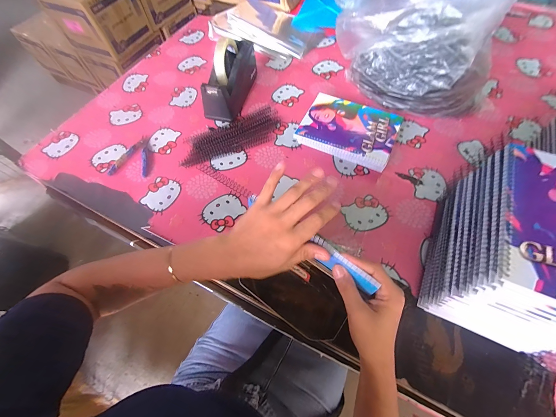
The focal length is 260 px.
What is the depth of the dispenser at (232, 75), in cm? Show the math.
Opposite edges: (243, 40), (214, 120)
True span parallel to the image plane ≈ 20.5 cm
Apparent span = √((243 - 214)² + (120 - 40)²) = 85 px
Distance = focal length · true span / apparent span = 260 · 20.5 / 85 = 62.7 cm
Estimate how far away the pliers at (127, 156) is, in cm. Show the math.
Opposite edges: (107, 171), (148, 141)
True span parallel to the image plane ≈ 11.3 cm
Apparent span = √((148 - 107)² + (171 - 141)²) = 51 px
Distance = focal length · true span / apparent span = 260 · 11.3 / 51 = 57.6 cm
